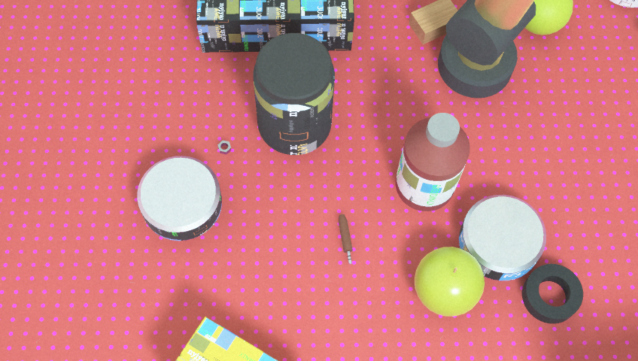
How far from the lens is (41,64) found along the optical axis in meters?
1.012

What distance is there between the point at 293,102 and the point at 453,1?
29.9 centimetres

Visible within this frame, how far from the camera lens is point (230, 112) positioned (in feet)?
3.257

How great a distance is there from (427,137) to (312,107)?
11.7 centimetres

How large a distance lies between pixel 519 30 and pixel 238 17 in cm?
29.8

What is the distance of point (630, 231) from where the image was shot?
0.946 meters

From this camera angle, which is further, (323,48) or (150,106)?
(150,106)

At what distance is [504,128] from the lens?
99.2 centimetres

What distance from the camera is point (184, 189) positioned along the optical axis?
3.009 ft

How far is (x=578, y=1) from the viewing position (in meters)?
1.060

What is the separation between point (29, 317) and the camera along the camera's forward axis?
2.943 feet

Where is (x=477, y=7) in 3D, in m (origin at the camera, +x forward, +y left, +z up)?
(0.900, -0.160, 0.175)

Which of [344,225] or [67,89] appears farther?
[67,89]

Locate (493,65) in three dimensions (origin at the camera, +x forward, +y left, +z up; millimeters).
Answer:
(979, -192, 126)

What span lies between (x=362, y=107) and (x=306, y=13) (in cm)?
12.1

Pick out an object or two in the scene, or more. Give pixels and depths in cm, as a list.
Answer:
- plug (345, 236): 92.7 cm
- jar (294, 93): 85.8 cm

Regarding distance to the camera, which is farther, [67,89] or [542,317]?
[67,89]

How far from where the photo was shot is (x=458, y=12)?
915mm
